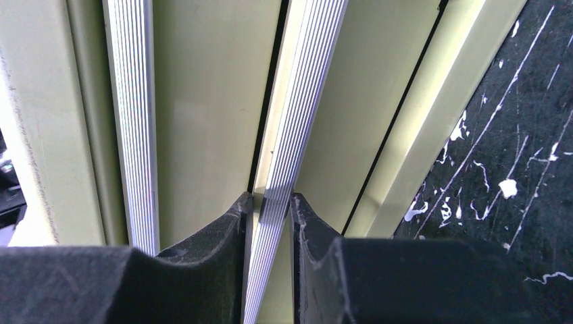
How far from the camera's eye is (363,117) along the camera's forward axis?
0.13 m

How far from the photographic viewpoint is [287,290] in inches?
7.51

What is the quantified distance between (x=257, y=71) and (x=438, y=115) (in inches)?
3.03

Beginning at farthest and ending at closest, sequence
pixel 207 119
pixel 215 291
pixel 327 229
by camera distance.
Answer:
pixel 207 119, pixel 327 229, pixel 215 291

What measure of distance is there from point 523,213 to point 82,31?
0.15 meters

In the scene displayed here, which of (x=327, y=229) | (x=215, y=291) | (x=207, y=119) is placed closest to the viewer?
(x=215, y=291)

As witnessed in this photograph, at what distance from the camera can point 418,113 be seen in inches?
4.91

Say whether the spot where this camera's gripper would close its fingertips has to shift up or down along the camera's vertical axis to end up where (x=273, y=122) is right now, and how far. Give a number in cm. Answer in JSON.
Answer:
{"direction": "up", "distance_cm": 3.4}

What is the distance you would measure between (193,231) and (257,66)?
0.09 m

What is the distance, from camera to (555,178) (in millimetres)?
85

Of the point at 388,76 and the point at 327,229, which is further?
the point at 388,76

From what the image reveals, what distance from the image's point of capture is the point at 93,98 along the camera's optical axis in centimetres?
10.2

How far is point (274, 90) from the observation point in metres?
0.11

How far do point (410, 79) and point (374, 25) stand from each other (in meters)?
0.03

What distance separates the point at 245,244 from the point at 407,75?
97 mm

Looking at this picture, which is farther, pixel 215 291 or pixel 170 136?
pixel 170 136

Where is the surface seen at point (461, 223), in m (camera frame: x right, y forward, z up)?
(0.070, 0.116, -0.023)

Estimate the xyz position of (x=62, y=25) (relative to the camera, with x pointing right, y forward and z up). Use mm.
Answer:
(-69, 89, 43)

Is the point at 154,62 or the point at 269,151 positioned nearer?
the point at 154,62

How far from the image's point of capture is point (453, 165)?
124 mm

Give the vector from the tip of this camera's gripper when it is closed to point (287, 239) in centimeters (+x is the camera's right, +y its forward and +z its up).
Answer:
(0.8, 1.2, -2.3)

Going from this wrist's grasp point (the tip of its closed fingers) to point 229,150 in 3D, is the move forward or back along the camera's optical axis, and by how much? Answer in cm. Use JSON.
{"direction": "back", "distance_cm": 2.2}

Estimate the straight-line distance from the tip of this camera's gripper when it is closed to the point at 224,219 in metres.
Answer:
0.05

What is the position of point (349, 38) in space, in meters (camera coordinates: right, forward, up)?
(0.023, 0.108, 0.047)

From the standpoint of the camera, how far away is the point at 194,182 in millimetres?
133

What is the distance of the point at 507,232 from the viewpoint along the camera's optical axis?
97 mm

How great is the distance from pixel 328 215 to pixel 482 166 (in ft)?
0.26
